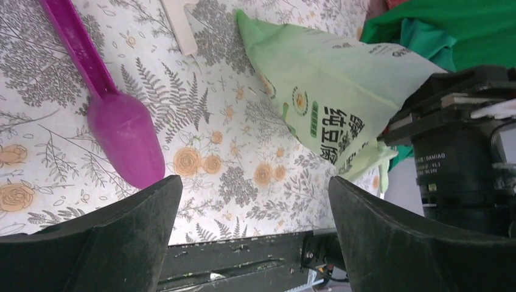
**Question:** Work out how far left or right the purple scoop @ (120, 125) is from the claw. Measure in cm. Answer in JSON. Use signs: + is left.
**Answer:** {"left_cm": 13.2}

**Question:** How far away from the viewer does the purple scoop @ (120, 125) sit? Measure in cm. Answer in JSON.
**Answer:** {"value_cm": 25.2}

